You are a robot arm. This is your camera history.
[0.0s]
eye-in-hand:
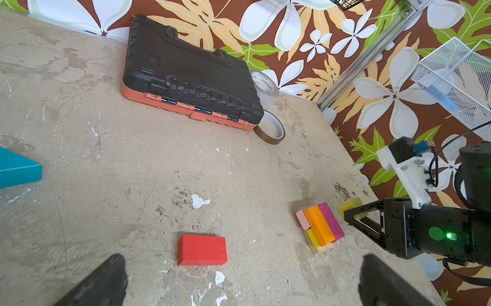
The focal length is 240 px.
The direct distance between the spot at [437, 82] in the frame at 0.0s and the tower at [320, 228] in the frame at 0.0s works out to forty-two centimetres.
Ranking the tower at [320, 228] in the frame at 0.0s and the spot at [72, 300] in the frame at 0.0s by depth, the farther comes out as the tower at [320, 228] in the frame at 0.0s.
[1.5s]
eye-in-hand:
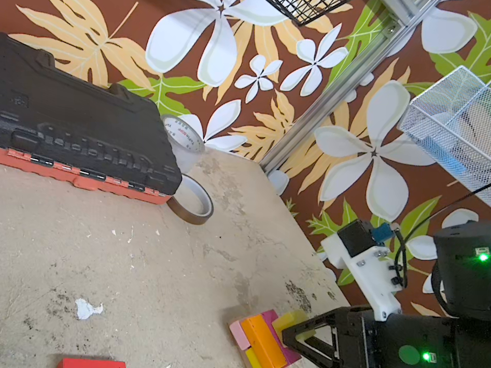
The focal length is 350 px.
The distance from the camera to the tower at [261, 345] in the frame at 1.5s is forty centimetres.
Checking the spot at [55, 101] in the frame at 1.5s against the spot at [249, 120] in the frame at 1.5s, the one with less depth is the spot at [55, 101] in the frame at 1.5s.
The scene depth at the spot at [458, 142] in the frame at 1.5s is sixty-five centimetres.
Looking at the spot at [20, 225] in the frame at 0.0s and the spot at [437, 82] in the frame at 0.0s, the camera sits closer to the spot at [20, 225] in the frame at 0.0s.
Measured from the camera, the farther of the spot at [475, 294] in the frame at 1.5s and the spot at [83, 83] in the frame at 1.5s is the spot at [83, 83] in the frame at 1.5s.
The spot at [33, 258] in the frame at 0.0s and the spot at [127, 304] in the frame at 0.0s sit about nine centimetres from each other.
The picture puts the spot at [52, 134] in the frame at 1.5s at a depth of thirty-five centimetres.
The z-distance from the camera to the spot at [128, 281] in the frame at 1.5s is thirty-seven centimetres.
